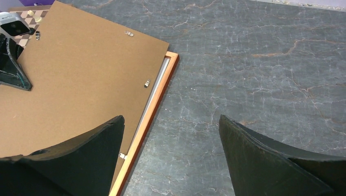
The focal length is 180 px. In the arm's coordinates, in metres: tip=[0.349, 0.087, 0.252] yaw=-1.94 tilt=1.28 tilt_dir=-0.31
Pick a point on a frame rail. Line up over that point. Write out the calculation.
Frame rail: at (157, 98)
Going straight down, the gripper lands at: (194, 149)
Offset right in the picture ≈ -0.077 m
Offset up in the picture ≈ 0.116 m
Picture right, in the arm's axes = (cos(yaw), sin(yaw)) = (cos(-1.94), sin(-1.94)) = (-0.361, -0.933)
Picture up, in the arm's axes = (-sin(yaw), cos(yaw)) = (0.933, -0.361)
Move = offset right × picture right + offset up × picture up = -0.077 × (-0.361, -0.933) + 0.116 × (0.933, -0.361) = (0.136, 0.030) m
New position = tip + move = (0.349, 0.087) + (0.136, 0.030) = (0.485, 0.117) m
Distance to move = √(0.136² + 0.030²) = 0.139 m
Lined up already (within 0.02 m)? 0.139 ≥ 0.02, so no
